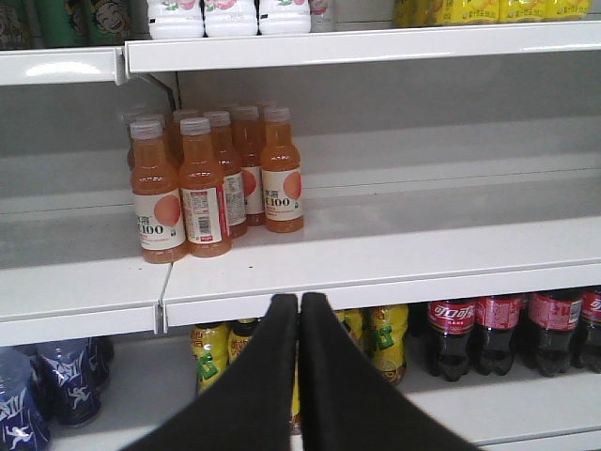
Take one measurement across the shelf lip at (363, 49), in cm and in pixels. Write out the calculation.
Physical size ≈ 3.0 cm
Edge pixels: (362, 31), (364, 61)
Size in pixels = √((364 − 362)² + (61 − 31)²) = 30 px
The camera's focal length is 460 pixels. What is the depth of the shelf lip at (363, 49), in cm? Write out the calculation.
Distance = focal length × physical size ÷ size in pixels = 460 × 3.0 ÷ 30 = 46.0 cm
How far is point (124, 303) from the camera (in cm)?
57.6
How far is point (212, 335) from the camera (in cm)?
73.8
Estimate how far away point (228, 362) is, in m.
0.773
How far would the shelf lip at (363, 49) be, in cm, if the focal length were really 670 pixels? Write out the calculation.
Distance = focal length × physical size ÷ size in pixels = 670 × 3.0 ÷ 30 = 67.0 cm
